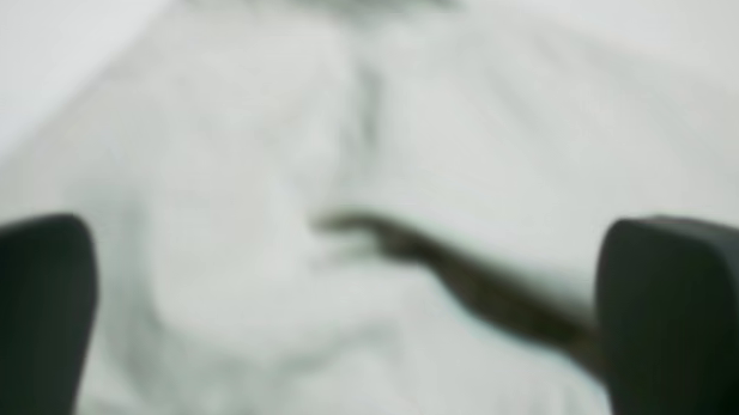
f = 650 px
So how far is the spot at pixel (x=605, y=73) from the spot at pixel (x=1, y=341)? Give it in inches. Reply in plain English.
Straight-line distance, the spot at pixel (x=605, y=73) to the spot at pixel (x=1, y=341): 10.4 inches.

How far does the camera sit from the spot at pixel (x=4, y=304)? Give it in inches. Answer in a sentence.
Seen from the camera, the spot at pixel (x=4, y=304) lies at a depth of 2.8 inches.

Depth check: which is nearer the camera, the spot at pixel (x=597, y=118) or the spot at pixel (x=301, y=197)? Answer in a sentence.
Of the spot at pixel (x=301, y=197) and the spot at pixel (x=597, y=118), the one nearer the lens is the spot at pixel (x=301, y=197).

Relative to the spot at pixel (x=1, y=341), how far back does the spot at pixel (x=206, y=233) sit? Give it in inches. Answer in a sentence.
Seen from the camera, the spot at pixel (x=206, y=233) lies further off than the spot at pixel (x=1, y=341) by about 5.5 inches.

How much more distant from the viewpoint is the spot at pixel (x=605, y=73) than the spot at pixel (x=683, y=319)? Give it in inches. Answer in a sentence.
In this image, the spot at pixel (x=605, y=73) is behind the spot at pixel (x=683, y=319) by roughly 8.3 inches.

